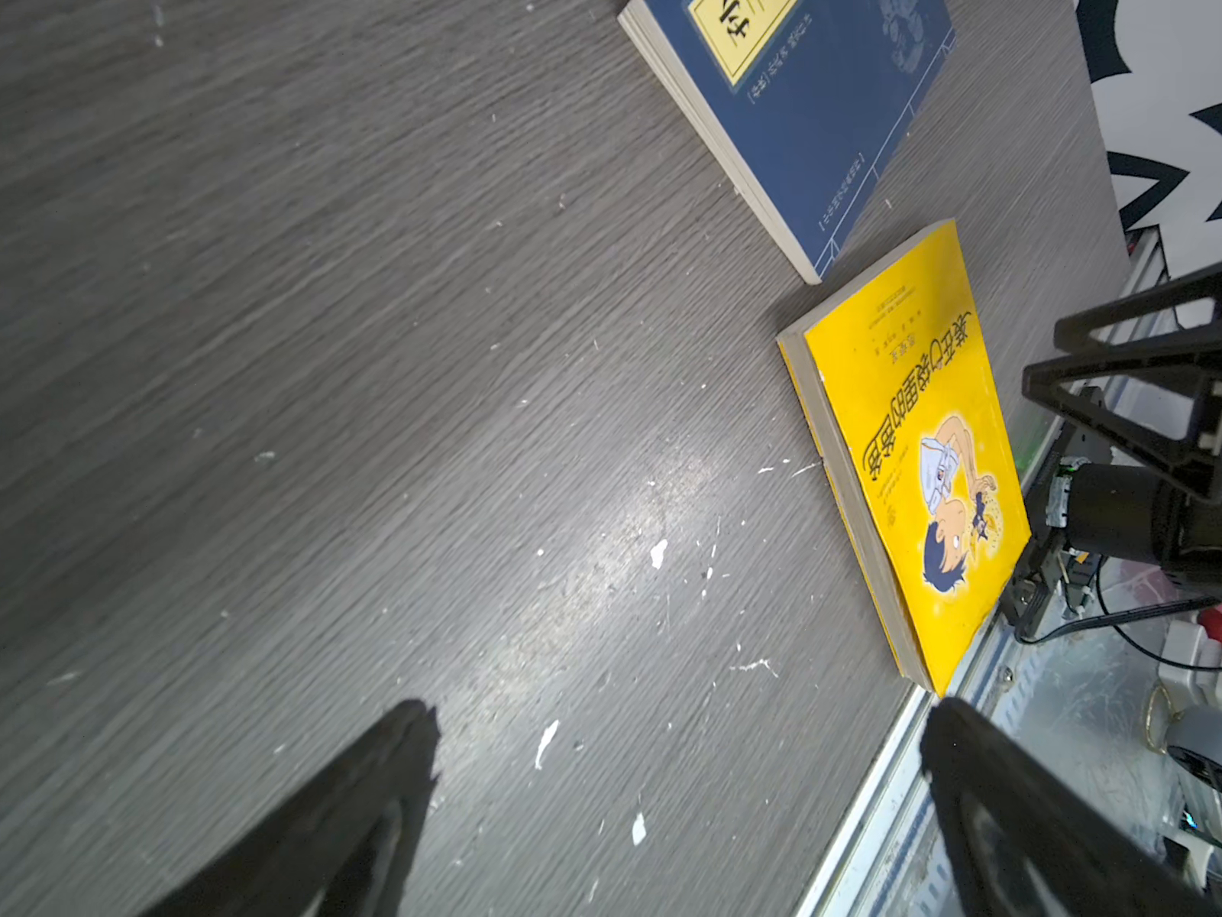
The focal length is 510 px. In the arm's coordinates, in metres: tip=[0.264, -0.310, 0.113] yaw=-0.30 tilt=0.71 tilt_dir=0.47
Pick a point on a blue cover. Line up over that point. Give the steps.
Blue cover: at (822, 103)
Where the gripper would land: (518, 596)
Gap right in the picture ≈ 0.133 m
Gap up in the picture ≈ 0.196 m
Picture right, in the arm's axes = (cos(yaw), sin(yaw)) = (cos(-0.30), sin(-0.30)) = (0.955, -0.296)
Picture up, in the arm's axes = (-sin(yaw), cos(yaw)) = (0.296, 0.955)
Move = gap right × picture right + gap up × picture up = 0.133 × (0.955, -0.296) + 0.196 × (0.296, 0.955) = (0.185, 0.148) m
Target = tip + move = (0.264, -0.310) + (0.185, 0.148) = (0.449, -0.162) m
Distance to move = √(0.185² + 0.148²) = 0.237 m
Lined up before moving (within 0.02 m)? 0.237 ≥ 0.02, so no
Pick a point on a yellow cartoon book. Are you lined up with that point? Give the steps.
Yellow cartoon book: at (884, 351)
Where the gripper would land: (518, 596)
Gap right in the picture ≈ 0.175 m
Gap up in the picture ≈ 0.093 m
Picture right, in the arm's axes = (cos(yaw), sin(yaw)) = (cos(-0.30), sin(-0.30)) = (0.955, -0.296)
Picture up, in the arm's axes = (-sin(yaw), cos(yaw)) = (0.296, 0.955)
Move = gap right × picture right + gap up × picture up = 0.175 × (0.955, -0.296) + 0.093 × (0.296, 0.955) = (0.195, 0.037) m
Target = tip + move = (0.264, -0.310) + (0.195, 0.037) = (0.459, -0.273) m
Distance to move = √(0.195² + 0.037²) = 0.198 m
Lined up (within 0.02 m)? 0.198 ≥ 0.02, so no
